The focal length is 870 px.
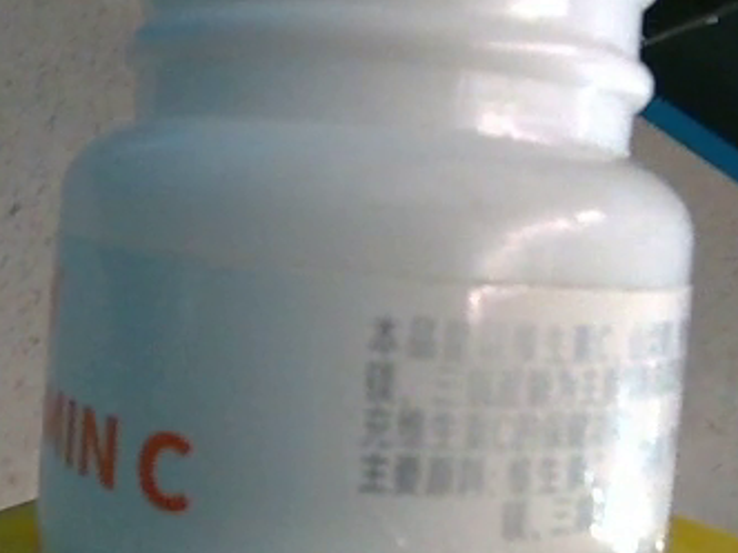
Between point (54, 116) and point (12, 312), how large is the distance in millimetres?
115

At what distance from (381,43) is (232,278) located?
0.053 ft

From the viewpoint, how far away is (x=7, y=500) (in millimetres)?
286

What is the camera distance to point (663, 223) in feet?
0.188

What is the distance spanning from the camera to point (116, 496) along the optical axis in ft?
0.175

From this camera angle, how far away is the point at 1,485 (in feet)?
0.944

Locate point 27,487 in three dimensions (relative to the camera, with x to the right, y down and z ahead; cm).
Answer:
(-11.6, 7.2, 29.2)

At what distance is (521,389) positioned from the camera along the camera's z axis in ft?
0.166

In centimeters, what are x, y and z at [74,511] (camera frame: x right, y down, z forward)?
(-1.9, 1.5, 5.6)

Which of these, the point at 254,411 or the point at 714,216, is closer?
the point at 254,411

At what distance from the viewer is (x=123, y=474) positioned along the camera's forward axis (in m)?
0.053

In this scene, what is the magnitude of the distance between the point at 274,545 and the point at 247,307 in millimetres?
13

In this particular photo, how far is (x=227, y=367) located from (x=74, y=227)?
0.017m

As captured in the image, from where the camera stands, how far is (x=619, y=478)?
0.055 m

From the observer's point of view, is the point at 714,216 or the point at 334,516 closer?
the point at 334,516

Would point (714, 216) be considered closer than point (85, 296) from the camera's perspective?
No

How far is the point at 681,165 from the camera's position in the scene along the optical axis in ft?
1.968

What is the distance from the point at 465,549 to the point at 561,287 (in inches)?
0.62

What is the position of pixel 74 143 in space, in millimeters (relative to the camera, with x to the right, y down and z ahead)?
(-138, -62, 394)

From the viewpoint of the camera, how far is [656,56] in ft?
2.143
